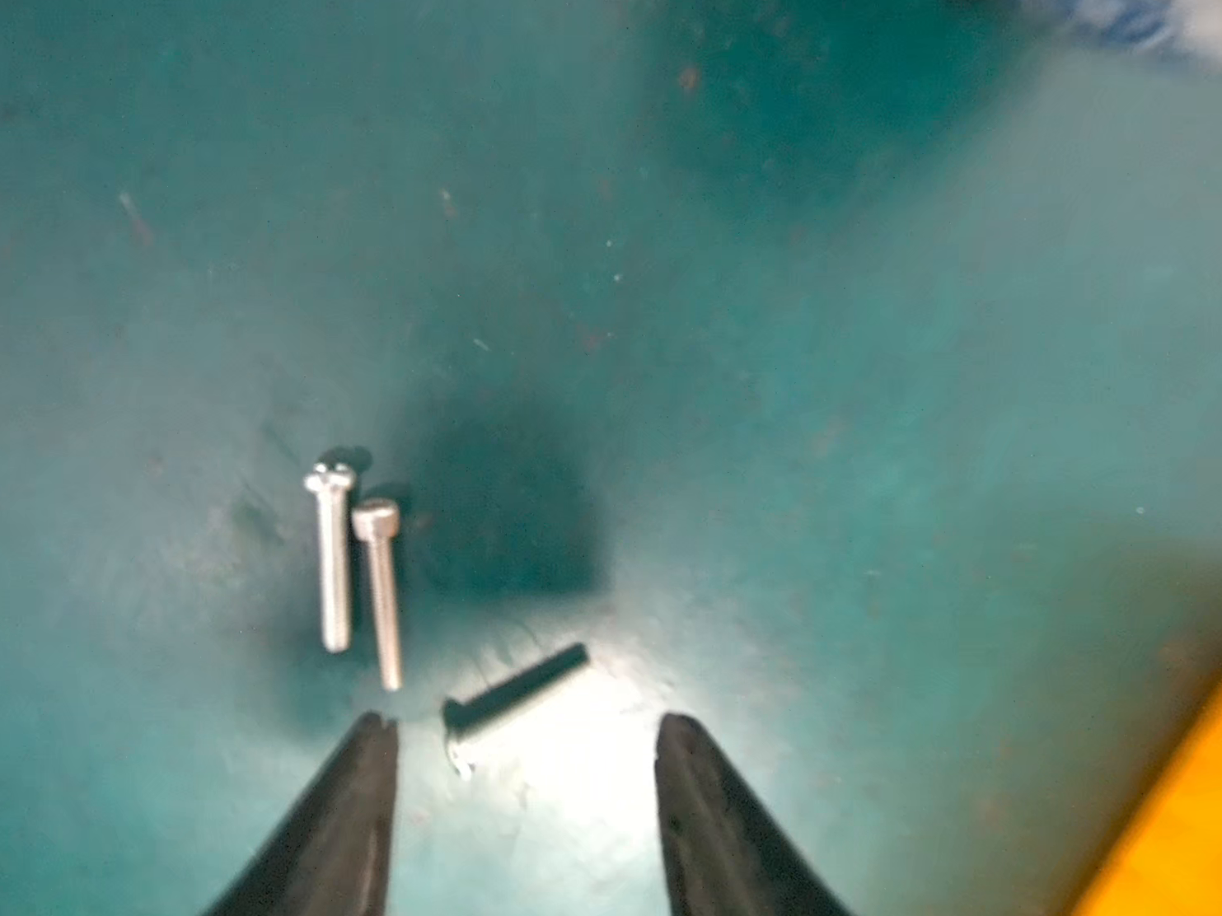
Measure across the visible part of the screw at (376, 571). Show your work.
Actual size ~ 2.9 cm
Edges: (375, 498), (378, 652)
Size in the image = sqrt((378 - 375)**2 + (652 - 498)**2) = 154 px
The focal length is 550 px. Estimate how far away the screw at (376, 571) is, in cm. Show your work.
Depth = focal length * actual size / size in the image = 550 * 2.9 / 154 = 10.4 cm
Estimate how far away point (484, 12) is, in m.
0.096
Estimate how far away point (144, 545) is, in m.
0.100
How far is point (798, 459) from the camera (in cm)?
11.7
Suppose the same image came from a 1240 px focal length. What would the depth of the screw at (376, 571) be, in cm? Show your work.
Depth = focal length * actual size / size in the image = 1240 * 2.9 / 154 = 23.4 cm
